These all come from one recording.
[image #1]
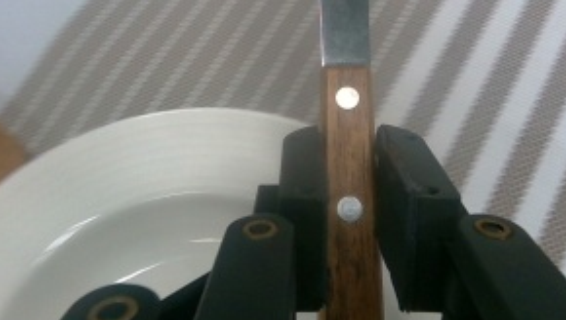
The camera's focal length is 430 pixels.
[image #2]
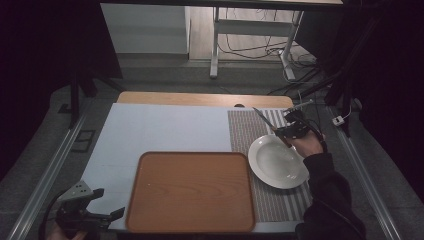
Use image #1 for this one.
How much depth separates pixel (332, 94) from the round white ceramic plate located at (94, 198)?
roughly 59 millimeters
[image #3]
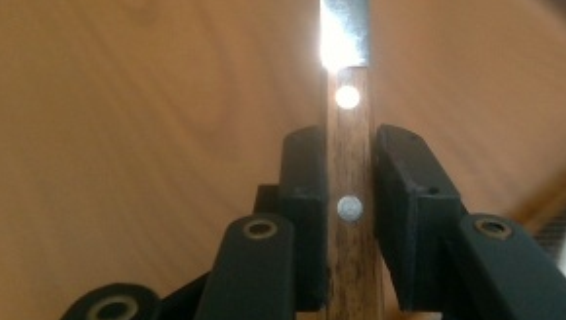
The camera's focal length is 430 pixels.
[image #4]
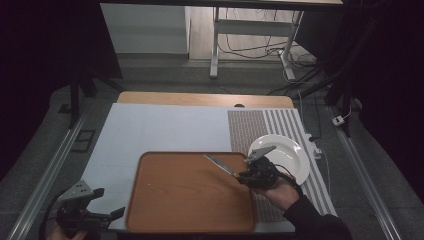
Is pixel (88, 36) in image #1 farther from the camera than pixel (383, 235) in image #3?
yes
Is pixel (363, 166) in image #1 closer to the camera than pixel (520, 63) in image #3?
yes
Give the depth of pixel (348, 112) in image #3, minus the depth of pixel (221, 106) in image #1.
-96 millimeters
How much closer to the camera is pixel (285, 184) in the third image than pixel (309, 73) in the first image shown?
108 millimeters
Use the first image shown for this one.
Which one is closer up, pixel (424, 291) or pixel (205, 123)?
pixel (424, 291)
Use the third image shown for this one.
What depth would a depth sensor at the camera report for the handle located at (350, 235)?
roughly 88 millimeters
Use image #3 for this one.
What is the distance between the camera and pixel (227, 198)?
roughly 166 millimeters
